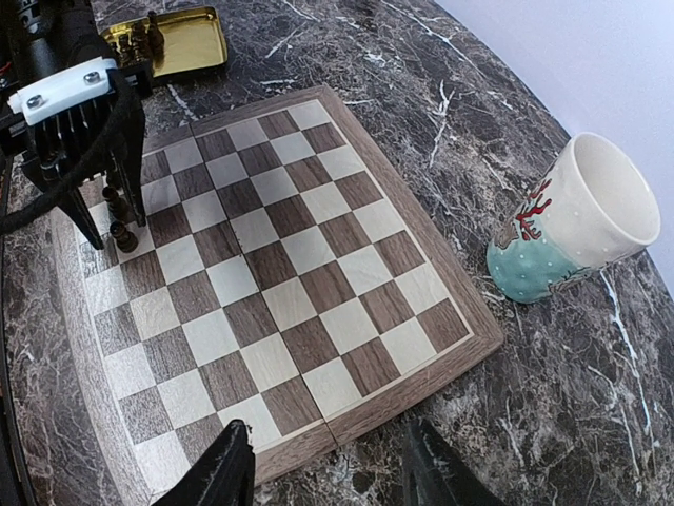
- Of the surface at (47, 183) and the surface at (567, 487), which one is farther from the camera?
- The surface at (567, 487).
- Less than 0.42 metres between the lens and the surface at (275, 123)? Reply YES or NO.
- YES.
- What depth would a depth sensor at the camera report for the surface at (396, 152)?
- About 0.350 metres.
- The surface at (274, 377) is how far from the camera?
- About 0.214 metres.
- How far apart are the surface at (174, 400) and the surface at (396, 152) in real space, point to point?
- About 0.295 metres.
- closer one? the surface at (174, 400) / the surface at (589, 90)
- The surface at (174, 400).
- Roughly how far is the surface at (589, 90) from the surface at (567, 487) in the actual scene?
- About 0.509 metres.
